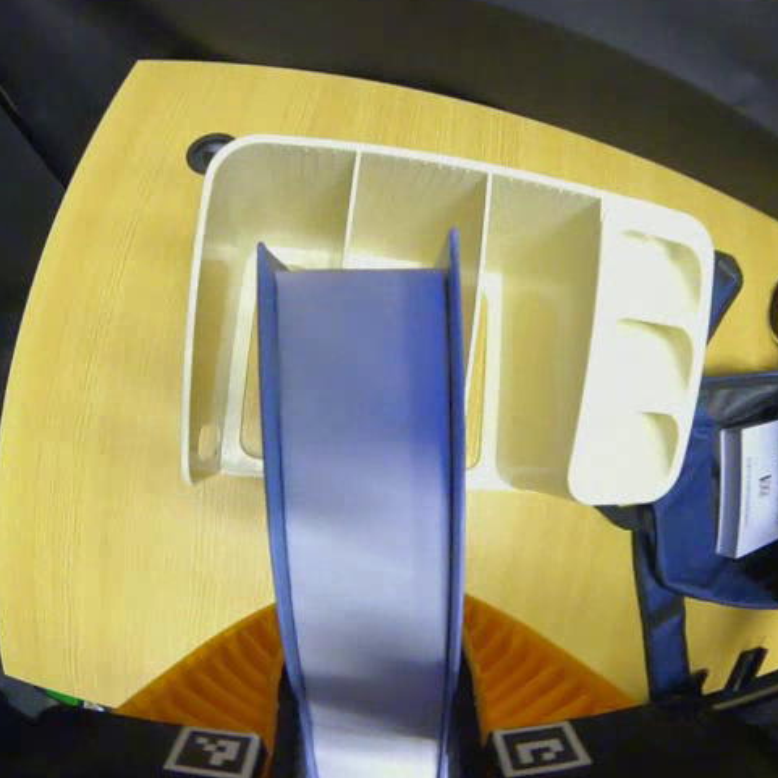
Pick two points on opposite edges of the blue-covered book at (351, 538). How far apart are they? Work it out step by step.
Real size ≈ 3.8 cm
Edges: (270, 541), (462, 535)
Size in the image = √((462 − 270)² + (541 − 535)²) = 192 px
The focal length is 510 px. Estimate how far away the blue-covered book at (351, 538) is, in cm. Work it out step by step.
Distance = focal length × real size ÷ size in the image = 510 × 3.8 ÷ 192 = 10.1 cm
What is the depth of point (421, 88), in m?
0.466
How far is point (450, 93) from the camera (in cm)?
46.9
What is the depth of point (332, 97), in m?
0.454
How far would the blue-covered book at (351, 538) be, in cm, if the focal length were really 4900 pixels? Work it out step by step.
Distance = focal length × real size ÷ size in the image = 4900 × 3.8 ÷ 192 = 97.0 cm
